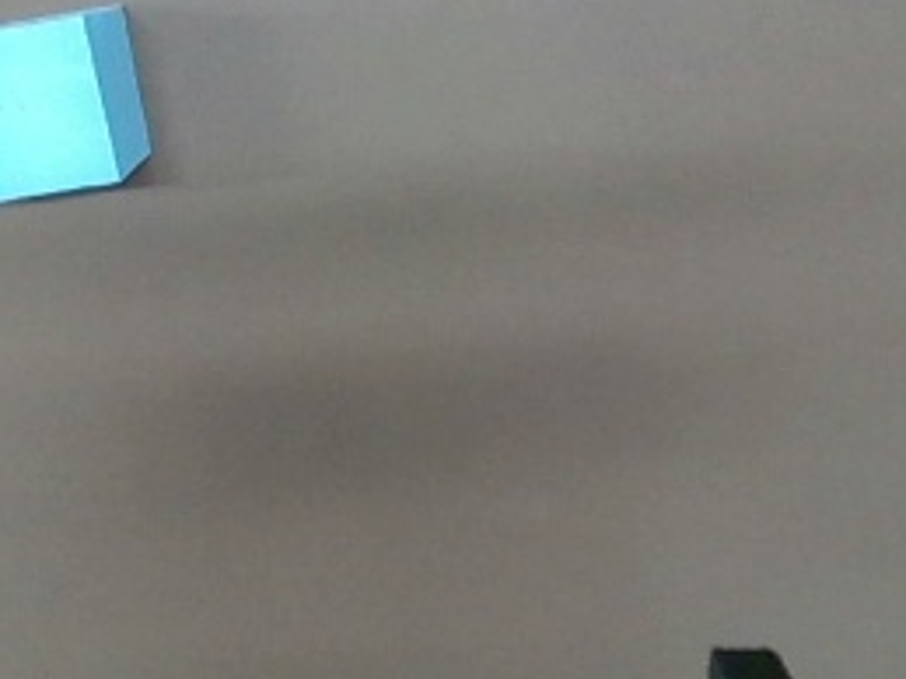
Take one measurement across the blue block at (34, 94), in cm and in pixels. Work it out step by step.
Physical span ≈ 6.0 cm
Edge pixels: (21, 21), (53, 193)
Span in pixels = √((53 − 21)² + (193 − 21)²) = 175 px
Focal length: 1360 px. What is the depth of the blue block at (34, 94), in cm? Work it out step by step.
Depth = focal length × physical span / span in pixels = 1360 × 6.0 / 175 = 46.6 cm
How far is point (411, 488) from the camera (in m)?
0.563
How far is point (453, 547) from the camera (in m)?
0.568
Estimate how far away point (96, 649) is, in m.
0.578
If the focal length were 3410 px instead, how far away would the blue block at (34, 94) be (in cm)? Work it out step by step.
Depth = focal length × physical span / span in pixels = 3410 × 6.0 / 175 = 116.9 cm
